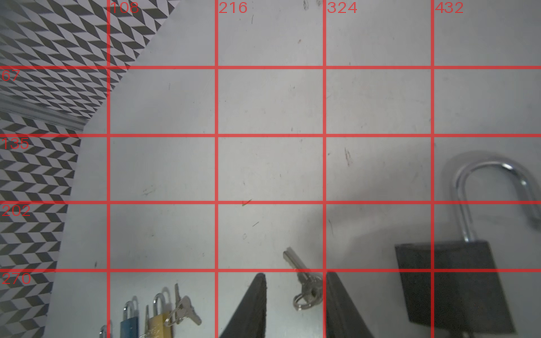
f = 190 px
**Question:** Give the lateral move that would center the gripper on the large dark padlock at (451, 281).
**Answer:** 6.3 cm right

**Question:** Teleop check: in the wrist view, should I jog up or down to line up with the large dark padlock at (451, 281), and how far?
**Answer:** 2.1 cm up

